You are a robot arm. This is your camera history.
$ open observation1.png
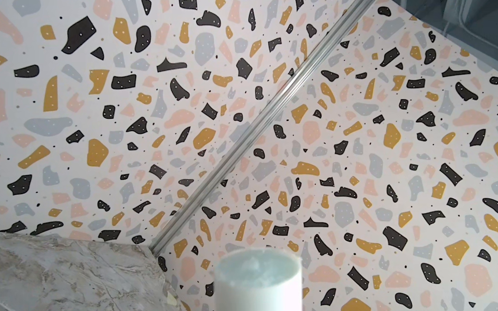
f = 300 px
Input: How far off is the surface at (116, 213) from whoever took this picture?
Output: 716 millimeters.
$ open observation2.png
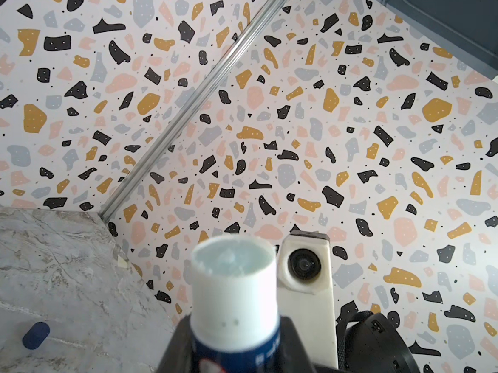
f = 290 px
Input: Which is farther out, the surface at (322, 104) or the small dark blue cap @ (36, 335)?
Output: The surface at (322, 104).
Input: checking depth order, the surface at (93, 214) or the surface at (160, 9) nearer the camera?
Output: The surface at (160, 9).
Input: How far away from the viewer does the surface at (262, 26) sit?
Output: 798 millimeters.
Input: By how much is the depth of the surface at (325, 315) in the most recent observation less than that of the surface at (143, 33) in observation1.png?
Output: 339 millimeters.
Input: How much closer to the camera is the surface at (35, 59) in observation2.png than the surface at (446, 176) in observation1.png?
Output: 218 millimeters.
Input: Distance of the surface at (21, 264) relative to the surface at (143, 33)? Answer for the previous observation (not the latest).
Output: 415 millimeters.
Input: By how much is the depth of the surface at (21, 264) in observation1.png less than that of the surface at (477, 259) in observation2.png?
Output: 142 millimeters.
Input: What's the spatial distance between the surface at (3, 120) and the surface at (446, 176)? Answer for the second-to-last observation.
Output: 857 millimeters.
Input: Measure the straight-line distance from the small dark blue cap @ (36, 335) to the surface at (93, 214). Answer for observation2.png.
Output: 407 millimeters.
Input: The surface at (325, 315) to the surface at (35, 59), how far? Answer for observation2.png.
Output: 558 millimeters.
